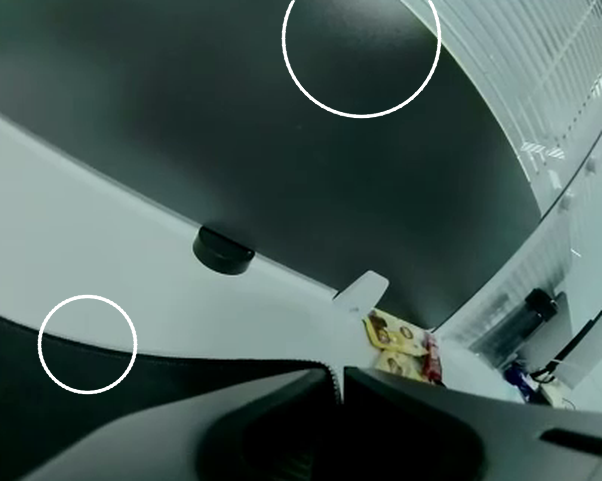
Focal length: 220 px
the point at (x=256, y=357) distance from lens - 140 mm.
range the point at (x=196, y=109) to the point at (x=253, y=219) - 97 mm.
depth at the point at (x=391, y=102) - 152 mm.
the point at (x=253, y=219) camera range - 194 mm.
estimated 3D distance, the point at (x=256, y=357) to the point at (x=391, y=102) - 212 mm.
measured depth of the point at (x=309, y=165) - 174 mm.
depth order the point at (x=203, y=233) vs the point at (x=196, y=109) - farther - The point at (x=203, y=233).
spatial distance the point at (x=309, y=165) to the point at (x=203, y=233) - 105 mm.
